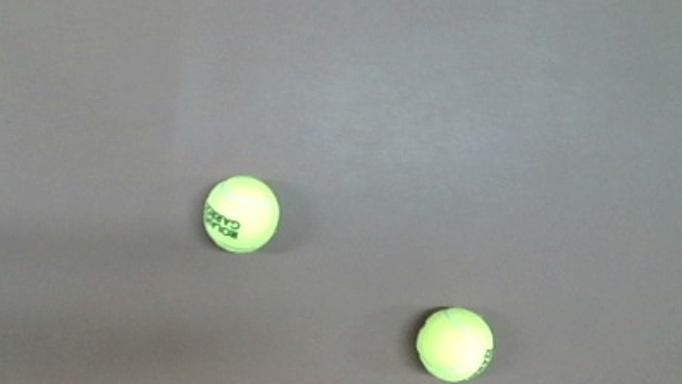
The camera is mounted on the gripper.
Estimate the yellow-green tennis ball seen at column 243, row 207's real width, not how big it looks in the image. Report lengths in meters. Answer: 0.065
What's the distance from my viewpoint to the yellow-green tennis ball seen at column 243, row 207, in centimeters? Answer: 57.8
